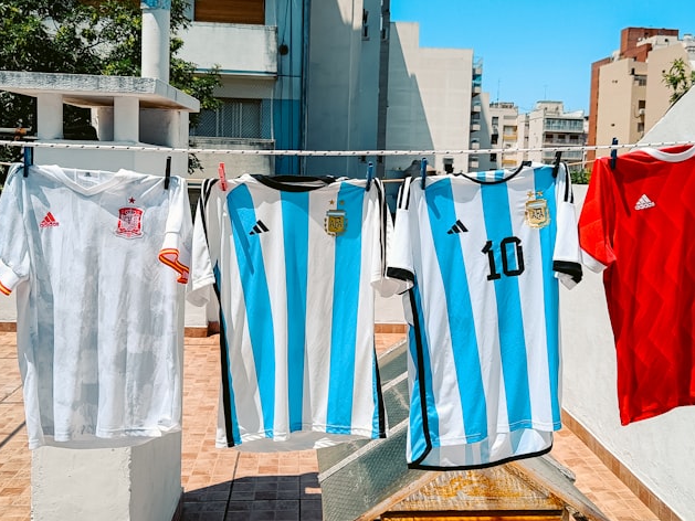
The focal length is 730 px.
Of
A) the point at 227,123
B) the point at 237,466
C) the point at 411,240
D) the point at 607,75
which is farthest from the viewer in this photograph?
the point at 607,75

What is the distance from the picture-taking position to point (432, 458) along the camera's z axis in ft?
12.3

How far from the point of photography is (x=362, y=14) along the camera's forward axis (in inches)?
905

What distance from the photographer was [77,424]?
375 centimetres

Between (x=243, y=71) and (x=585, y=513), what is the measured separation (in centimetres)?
1527

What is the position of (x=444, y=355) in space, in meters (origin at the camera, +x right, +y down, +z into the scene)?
(0.49, 0.48, 3.70)

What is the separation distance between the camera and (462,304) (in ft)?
12.1

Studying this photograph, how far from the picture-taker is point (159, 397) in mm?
3789

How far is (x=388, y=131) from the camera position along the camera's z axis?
32079 millimetres

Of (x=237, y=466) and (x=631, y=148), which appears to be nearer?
(x=631, y=148)

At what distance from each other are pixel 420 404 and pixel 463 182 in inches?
44.6

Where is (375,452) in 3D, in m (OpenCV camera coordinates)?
(0.17, 1.15, 4.50)

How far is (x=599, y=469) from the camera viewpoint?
750cm

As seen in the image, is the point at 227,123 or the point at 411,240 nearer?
the point at 411,240

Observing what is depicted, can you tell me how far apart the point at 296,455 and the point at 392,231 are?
502cm

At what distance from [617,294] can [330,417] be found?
160cm

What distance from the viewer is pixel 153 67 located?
4853mm

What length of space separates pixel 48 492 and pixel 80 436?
96cm

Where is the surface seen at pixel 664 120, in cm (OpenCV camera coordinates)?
(283, -125, 638)

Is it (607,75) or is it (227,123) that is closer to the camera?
(227,123)

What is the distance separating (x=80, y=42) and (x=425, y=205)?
10080 millimetres

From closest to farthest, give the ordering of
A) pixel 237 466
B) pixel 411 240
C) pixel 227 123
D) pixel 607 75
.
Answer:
pixel 411 240 < pixel 237 466 < pixel 227 123 < pixel 607 75

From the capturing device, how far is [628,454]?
279 inches
